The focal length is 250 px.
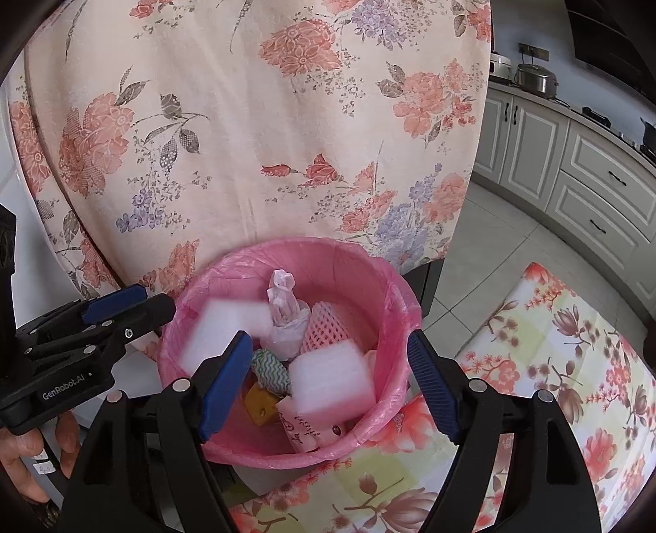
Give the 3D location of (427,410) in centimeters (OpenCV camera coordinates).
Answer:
(9.5, 13.5, 20.6)

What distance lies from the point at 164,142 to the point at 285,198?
0.167m

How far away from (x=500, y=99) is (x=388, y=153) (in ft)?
4.734

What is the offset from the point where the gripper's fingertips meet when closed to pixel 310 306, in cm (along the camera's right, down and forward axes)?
(-2.7, 1.2, 21.8)

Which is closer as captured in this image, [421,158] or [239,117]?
[239,117]

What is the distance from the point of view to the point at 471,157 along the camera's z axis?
1.383 feet

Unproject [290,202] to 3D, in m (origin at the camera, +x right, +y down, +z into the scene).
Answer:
(-0.050, -0.088, 0.313)

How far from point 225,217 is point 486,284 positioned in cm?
111.9

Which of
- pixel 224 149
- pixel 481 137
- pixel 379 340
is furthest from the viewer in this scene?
pixel 481 137

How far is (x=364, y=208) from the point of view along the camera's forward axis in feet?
1.170

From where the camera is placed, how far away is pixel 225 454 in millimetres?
133

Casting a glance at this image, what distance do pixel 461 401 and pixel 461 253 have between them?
1261mm

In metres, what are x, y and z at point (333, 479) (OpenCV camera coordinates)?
(0.003, 0.191, 0.174)

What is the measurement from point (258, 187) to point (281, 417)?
26.0cm

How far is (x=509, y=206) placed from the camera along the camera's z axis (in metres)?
1.368

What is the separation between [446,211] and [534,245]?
1.126 metres

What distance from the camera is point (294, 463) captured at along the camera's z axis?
0.129 metres

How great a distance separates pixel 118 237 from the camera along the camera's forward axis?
183mm

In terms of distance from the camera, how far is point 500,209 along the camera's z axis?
53.28 inches

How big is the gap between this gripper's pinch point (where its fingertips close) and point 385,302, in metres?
0.095

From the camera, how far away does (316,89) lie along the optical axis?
218 mm

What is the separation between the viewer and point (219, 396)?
0.078 m

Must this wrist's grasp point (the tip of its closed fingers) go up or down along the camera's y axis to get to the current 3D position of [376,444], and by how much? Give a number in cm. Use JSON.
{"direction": "down", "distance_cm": 12.5}

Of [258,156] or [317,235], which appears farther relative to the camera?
[317,235]

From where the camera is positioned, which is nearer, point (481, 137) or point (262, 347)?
point (262, 347)

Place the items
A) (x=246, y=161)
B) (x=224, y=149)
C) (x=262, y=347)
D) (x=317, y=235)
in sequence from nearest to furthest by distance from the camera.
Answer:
(x=224, y=149) → (x=246, y=161) → (x=262, y=347) → (x=317, y=235)

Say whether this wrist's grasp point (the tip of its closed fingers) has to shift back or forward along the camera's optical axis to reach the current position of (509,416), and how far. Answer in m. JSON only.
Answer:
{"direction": "back", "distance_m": 0.070}
